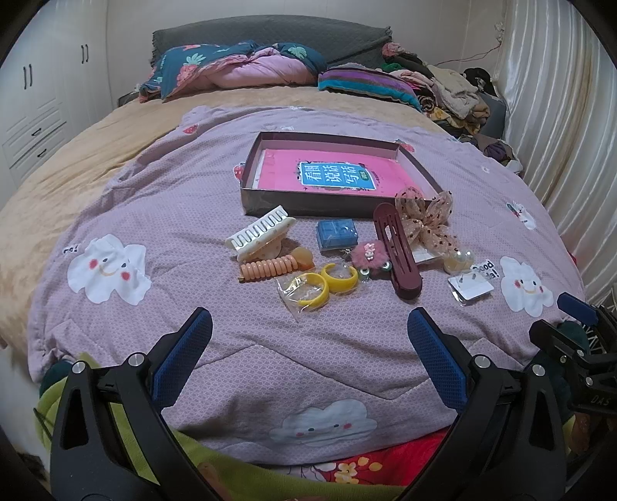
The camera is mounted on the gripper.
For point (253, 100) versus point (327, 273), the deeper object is point (253, 100).
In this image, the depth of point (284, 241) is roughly 0.275 meters.
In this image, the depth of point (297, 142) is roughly 0.451 meters.
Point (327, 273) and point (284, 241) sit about 0.066 meters from each other.
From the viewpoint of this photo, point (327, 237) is 0.260 meters away.
